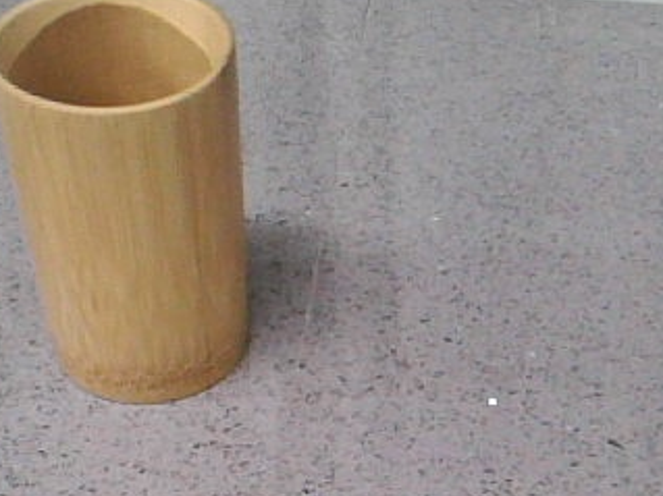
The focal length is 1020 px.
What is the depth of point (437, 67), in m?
0.569
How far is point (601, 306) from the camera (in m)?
0.436
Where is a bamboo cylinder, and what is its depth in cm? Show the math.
Location: (109, 75)
Edge pixels: (19, 201), (239, 184)
Size in the image = √((239 - 19)² + (201 - 184)²) = 221 px
Physical size ≈ 7.3 cm
Depth = focal length · physical size / size in the image = 1020 · 7.3 / 221 = 33.7 cm
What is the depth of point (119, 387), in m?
0.384
